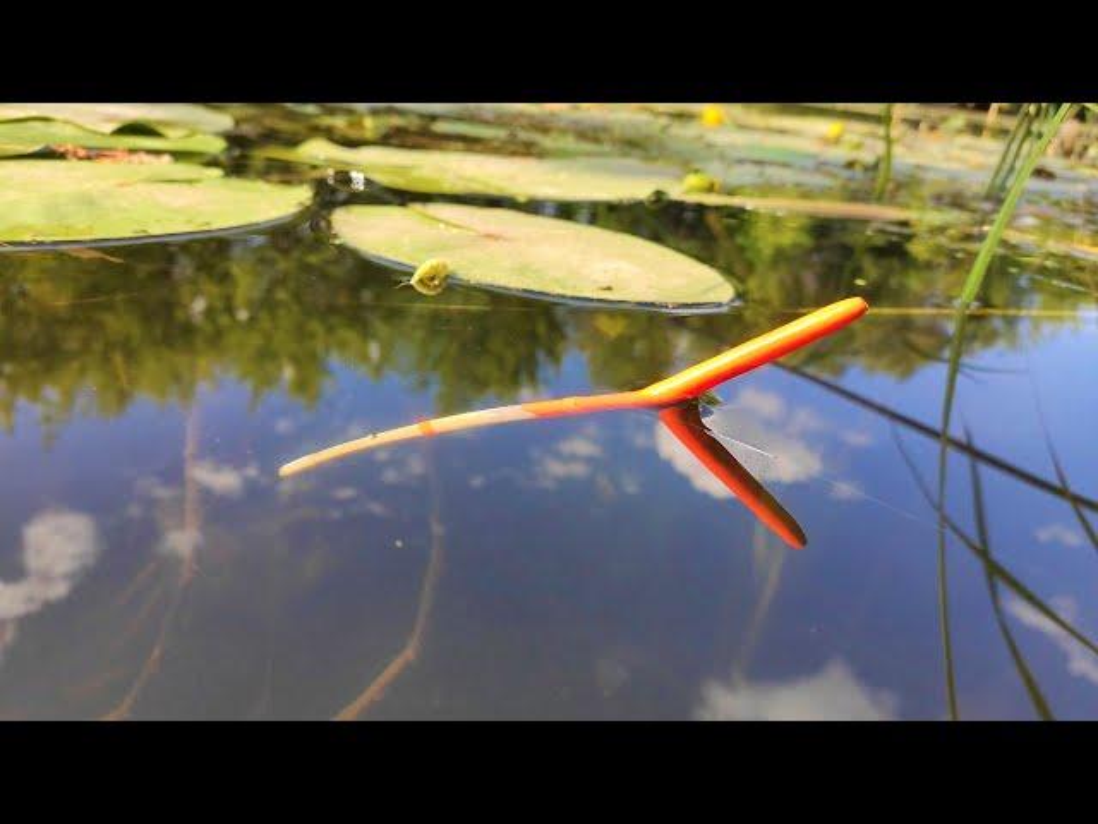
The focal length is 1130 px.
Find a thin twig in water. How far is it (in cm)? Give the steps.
Pixel: (419, 615)
Edges: (357, 718), (433, 454)
Apparent size = √((433 - 357)² + (718 - 454)²) = 275 px
Real size ≈ 9.0 cm
Depth = focal length × real size / apparent size = 1130 × 9.0 / 275 = 37.0 cm
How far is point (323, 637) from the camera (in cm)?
38.0
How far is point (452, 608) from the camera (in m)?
0.397
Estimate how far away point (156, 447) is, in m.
0.473
